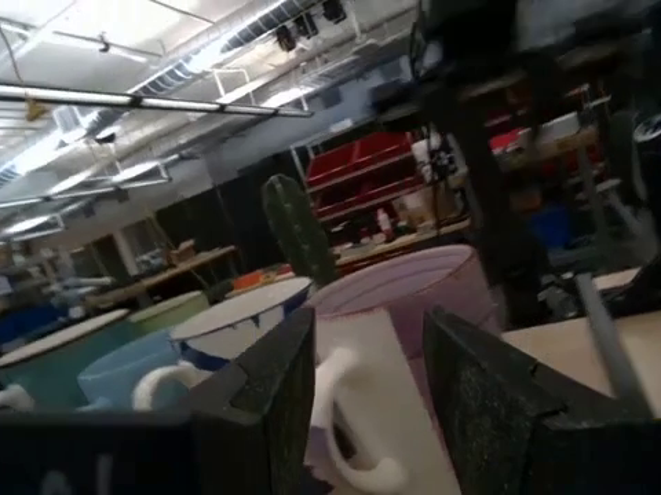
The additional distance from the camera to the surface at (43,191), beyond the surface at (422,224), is 2.13 meters.
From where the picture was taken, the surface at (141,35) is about 3.35 meters away.
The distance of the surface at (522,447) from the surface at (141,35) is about 3.94 meters.
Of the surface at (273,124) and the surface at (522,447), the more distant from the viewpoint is the surface at (273,124).
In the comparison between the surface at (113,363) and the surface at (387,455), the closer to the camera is the surface at (387,455).
